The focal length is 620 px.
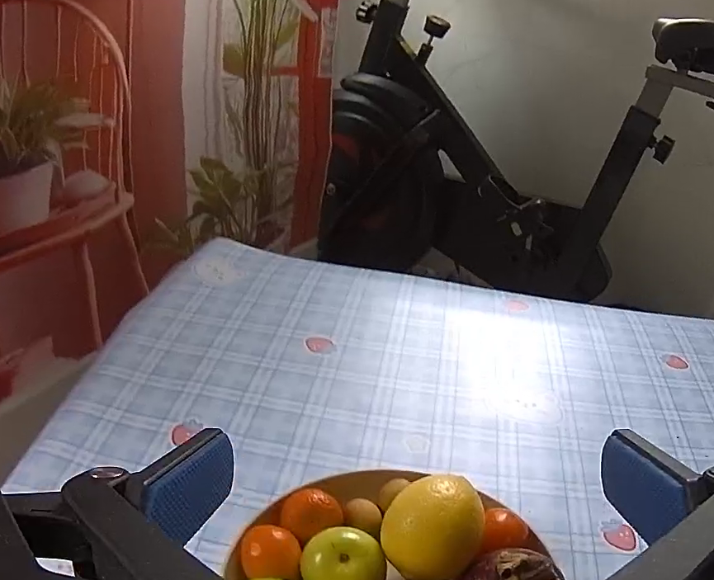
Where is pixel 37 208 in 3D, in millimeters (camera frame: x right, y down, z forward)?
(-462, -116, 803)

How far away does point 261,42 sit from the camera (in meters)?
1.049

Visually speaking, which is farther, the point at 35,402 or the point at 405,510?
the point at 35,402

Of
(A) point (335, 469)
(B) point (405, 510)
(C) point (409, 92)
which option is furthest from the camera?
(C) point (409, 92)

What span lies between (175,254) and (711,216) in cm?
114.7

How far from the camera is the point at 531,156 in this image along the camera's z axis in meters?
1.448

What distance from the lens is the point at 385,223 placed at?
55.70 inches

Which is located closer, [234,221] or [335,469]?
[335,469]

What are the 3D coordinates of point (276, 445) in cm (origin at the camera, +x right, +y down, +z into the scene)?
(-6.0, 11.3, 44.1)

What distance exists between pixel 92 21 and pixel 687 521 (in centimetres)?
90.8

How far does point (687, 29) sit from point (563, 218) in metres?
0.464

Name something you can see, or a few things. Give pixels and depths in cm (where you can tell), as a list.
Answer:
- exercise bike (478, 162)
- dark mangosteen (513, 578): 29.0 cm
- bowl (263, 512): 35.4 cm
- worktop (511, 376): 52.9 cm
- green apple (342, 559): 31.1 cm
- large lemon (432, 526): 30.4 cm

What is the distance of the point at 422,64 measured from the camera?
1.238m

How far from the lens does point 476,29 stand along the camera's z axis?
55.26 inches

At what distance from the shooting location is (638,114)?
1.010 m

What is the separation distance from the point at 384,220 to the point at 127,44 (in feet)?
2.428

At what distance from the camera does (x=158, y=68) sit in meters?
0.899

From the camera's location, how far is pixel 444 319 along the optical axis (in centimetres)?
60.6
